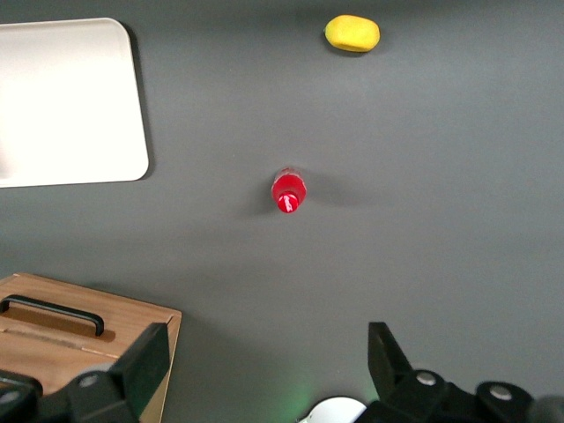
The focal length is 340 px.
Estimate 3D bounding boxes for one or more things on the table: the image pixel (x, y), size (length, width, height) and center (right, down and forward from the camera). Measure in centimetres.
red bottle: [288, 188]; [4.6, 4.1, 18.6]; [1.1, -4.2, 51.9] cm

